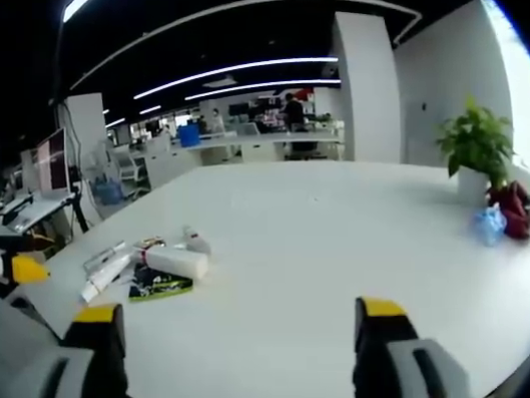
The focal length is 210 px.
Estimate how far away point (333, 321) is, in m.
0.223
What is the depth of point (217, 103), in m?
5.612
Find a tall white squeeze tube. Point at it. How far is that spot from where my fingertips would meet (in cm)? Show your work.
Where the fingertips would meet: at (256, 295), depth: about 12.8 cm
Tall white squeeze tube: at (181, 262), depth: about 33.8 cm
Forward = object depth - fingertip depth = 33.8 - 12.8 = 21.0 cm
Right of the fingertips: about -10.7 cm
Down from the fingertips: about 3.2 cm
Straight-line distance = sqrt(forward^2 + right^2 + down^2) = sqrt(21.0^2 + (-10.7)^2 + 3.2^2) = 23.8 cm
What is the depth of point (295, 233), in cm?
43.8
